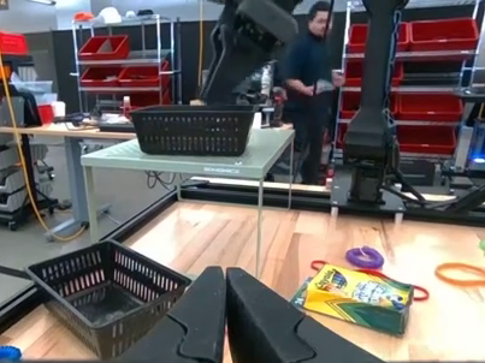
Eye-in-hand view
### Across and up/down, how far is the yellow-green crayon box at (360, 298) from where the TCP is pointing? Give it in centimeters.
16.5 right and 16.0 down

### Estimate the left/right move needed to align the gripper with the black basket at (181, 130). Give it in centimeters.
2.3 left

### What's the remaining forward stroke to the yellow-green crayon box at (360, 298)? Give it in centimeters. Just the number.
25.6

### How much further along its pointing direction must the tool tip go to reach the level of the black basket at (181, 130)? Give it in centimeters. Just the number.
37.2

